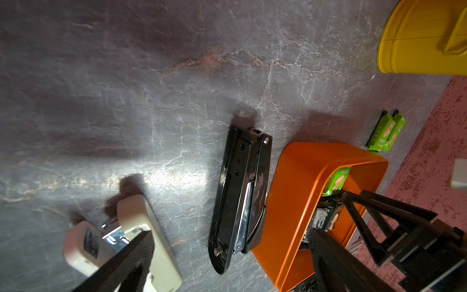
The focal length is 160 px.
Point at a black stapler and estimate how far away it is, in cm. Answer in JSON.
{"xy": [242, 192], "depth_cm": 15.6}
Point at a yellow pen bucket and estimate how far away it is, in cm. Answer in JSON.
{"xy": [424, 37], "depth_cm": 19.4}
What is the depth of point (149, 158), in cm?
12.9
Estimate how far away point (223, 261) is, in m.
0.176
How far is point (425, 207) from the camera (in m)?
0.534
